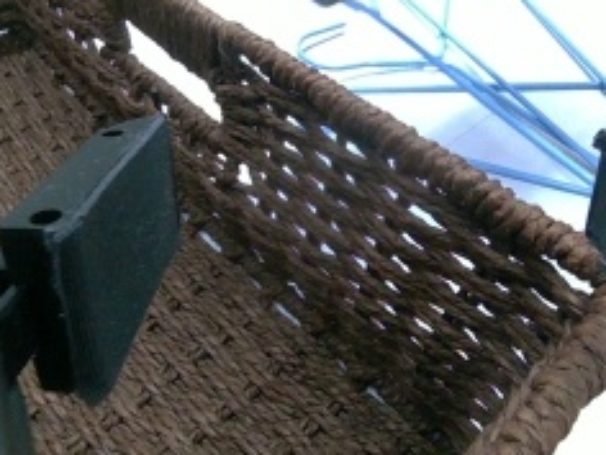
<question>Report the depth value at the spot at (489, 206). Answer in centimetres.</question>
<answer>12.8cm.</answer>
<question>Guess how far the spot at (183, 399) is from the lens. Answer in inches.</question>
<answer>8.5in.</answer>
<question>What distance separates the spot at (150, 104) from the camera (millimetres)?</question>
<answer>252mm.</answer>
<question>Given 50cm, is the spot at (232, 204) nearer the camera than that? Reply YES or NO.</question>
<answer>YES.</answer>
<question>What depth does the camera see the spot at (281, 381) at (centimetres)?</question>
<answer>22.1cm.</answer>
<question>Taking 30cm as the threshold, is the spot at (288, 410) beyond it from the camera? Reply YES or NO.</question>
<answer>NO.</answer>
